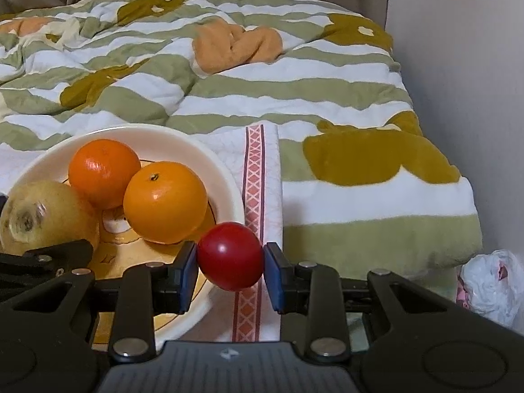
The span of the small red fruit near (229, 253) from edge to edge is 27 millimetres.
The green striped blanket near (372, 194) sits 383 millimetres from the camera.
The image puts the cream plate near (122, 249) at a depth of 236 millimetres.
